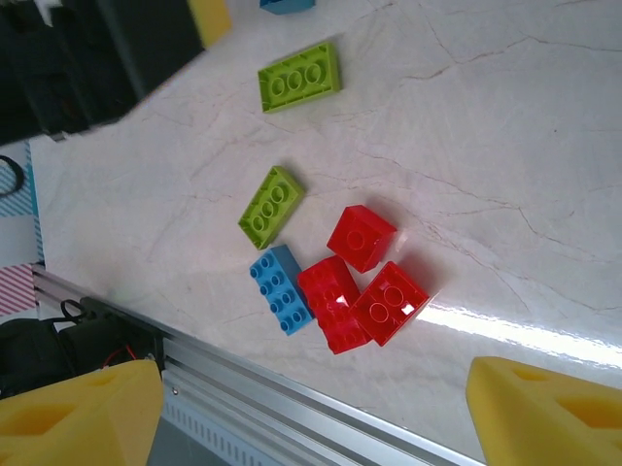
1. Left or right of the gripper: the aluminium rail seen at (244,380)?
Left, that's it.
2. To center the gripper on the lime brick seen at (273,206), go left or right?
Left.
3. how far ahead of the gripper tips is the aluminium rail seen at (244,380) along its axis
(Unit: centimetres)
Around 19.9 centimetres forward.
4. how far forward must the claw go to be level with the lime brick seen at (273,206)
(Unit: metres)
Roughly 0.208 metres ahead of the tips.
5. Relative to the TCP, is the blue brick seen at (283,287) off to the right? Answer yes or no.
no
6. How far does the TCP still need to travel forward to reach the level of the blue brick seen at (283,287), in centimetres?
17.7 centimetres ahead.
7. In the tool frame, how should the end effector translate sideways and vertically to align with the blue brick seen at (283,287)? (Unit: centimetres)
Go 2.0 centimetres left and 9.4 centimetres down.
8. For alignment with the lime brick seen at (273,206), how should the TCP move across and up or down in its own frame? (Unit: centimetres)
Go 2.8 centimetres left and 3.9 centimetres down.
